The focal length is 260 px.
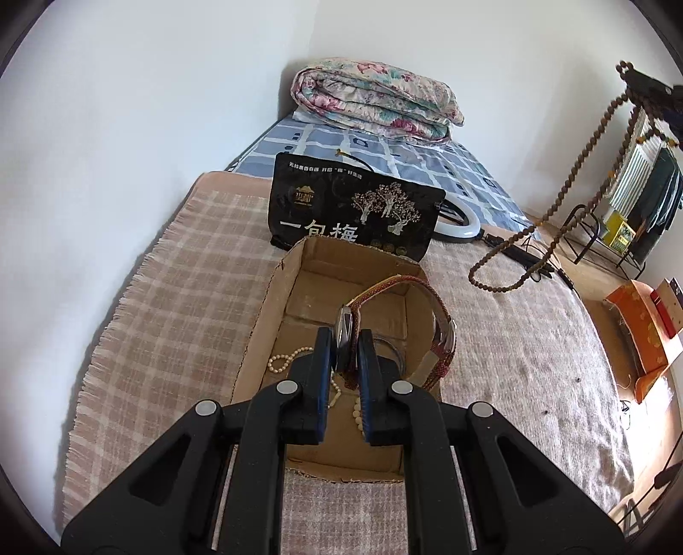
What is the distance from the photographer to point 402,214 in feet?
1.17

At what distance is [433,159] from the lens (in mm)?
953

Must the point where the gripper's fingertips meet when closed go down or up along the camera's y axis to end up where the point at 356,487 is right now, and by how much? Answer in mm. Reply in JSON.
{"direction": "down", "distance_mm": 173}

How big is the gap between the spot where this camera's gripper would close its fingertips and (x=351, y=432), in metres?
0.16

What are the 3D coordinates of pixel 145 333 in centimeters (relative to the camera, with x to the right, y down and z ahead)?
(-23.2, 7.6, 23.9)

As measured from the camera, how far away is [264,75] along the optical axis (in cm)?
64.5

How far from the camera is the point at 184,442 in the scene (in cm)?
4.9

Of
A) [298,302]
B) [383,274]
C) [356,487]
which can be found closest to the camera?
[356,487]

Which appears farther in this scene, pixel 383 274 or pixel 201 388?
pixel 383 274

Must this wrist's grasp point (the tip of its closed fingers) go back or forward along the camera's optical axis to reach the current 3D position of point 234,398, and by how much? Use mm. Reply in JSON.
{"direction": "forward", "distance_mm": 45}

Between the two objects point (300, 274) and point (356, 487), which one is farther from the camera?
point (300, 274)

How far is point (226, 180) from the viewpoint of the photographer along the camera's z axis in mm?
477

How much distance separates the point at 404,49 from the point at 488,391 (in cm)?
160.0

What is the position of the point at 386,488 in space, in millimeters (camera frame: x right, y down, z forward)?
(44, 215, 188)

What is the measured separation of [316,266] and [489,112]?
5.439 feet

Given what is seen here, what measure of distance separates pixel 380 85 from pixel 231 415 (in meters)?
1.10

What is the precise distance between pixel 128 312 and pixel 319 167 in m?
0.31

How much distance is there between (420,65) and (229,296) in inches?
61.41

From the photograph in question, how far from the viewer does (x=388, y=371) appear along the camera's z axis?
8.6cm

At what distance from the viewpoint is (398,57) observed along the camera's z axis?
3.618 feet

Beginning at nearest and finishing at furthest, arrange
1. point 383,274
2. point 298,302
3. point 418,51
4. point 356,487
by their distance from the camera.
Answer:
point 356,487 < point 298,302 < point 383,274 < point 418,51

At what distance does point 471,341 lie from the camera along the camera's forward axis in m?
0.34

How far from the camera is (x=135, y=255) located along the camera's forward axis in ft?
0.99

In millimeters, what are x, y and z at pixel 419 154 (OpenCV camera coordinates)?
(311, -459, 958)

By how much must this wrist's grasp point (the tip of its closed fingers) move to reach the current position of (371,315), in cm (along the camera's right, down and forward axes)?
(3.7, 2.5, 19.9)

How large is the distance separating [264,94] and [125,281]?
73.1 cm

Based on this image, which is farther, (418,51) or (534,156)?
(534,156)
